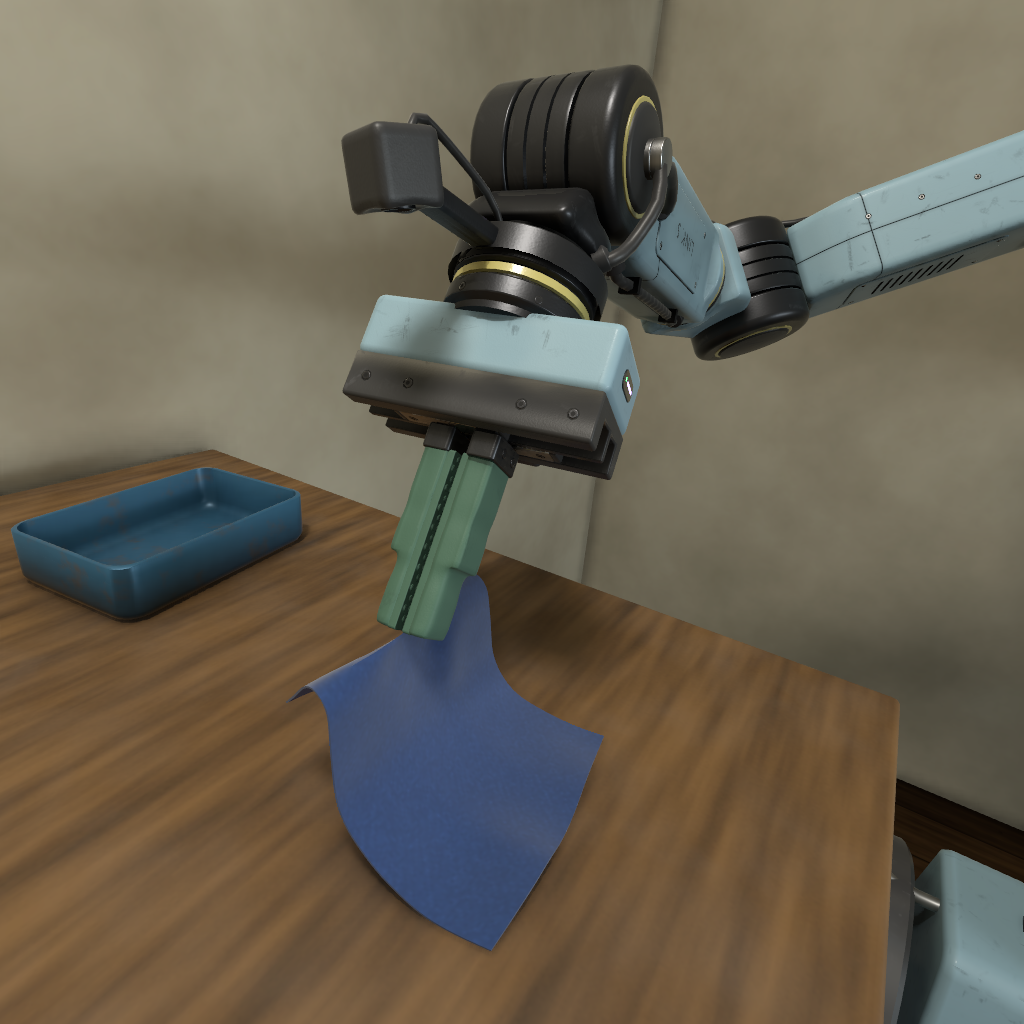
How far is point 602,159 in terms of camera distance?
237 millimetres

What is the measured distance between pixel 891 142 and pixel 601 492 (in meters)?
0.88

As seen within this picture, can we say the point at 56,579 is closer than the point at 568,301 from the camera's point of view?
No

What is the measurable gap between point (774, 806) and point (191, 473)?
1.416ft

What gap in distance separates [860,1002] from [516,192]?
31.1cm

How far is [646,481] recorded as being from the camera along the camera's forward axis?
1470mm

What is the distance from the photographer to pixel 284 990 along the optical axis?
0.578ft

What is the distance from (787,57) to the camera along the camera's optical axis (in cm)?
108.7

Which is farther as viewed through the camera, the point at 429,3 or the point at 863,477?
the point at 863,477

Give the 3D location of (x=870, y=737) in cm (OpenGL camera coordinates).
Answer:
(17.5, -11.0, -29.5)

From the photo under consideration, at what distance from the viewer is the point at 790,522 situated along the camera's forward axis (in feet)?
4.32

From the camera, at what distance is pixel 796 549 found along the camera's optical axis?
1.33 metres

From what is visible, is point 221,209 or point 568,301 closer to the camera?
point 568,301

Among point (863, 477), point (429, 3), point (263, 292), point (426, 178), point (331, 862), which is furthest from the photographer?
point (863, 477)

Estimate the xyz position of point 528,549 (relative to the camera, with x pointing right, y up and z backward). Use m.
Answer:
(0.036, -0.082, -1.322)

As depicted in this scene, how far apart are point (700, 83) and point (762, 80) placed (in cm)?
11.6

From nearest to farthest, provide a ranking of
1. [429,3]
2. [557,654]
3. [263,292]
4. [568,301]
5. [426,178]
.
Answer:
[426,178], [568,301], [557,654], [263,292], [429,3]

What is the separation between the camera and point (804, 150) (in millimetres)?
1113

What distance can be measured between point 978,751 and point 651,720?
1363mm

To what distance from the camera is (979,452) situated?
3.617 feet

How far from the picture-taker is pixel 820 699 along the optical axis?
319 mm

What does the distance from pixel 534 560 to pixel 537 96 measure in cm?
115.1

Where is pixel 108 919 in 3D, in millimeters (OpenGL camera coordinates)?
(-127, -128, -190)
